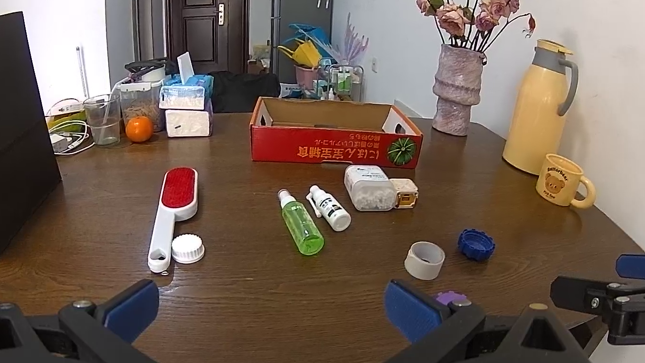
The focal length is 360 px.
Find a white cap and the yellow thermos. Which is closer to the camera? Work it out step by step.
White cap: at (187, 249), depth ≈ 41.2 cm
Yellow thermos: at (538, 110), depth ≈ 61.4 cm
Depths: 41.2 < 61.4
Closer to the camera: white cap
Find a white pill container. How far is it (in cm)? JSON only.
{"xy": [367, 186], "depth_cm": 50.9}
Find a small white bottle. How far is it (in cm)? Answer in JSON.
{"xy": [329, 207], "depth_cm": 48.3}
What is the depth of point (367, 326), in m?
0.33
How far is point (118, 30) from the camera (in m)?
2.81
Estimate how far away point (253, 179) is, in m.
0.61
